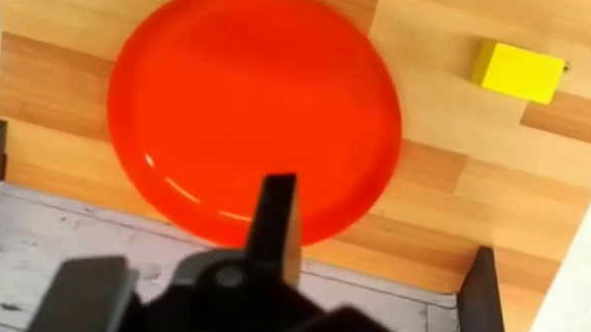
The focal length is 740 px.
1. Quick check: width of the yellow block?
3.0 centimeters.
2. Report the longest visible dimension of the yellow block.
5.1 centimeters.
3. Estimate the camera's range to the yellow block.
43.8 centimeters.
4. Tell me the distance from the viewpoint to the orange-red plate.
47.9 centimeters.
